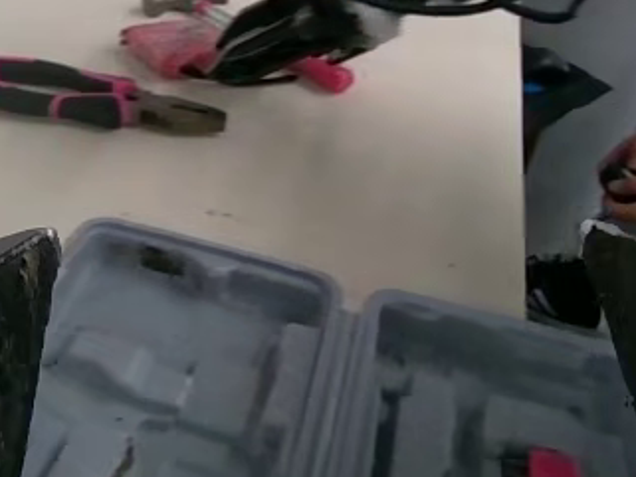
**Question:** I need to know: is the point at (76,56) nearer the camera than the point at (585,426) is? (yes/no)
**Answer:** no

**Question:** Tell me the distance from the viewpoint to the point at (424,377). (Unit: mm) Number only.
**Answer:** 292

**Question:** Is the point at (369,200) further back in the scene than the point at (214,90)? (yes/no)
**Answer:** no

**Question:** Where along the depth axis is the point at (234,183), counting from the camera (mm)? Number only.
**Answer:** 386

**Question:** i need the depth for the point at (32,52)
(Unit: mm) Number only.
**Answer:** 465

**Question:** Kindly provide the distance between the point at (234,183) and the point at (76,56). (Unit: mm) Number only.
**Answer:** 161

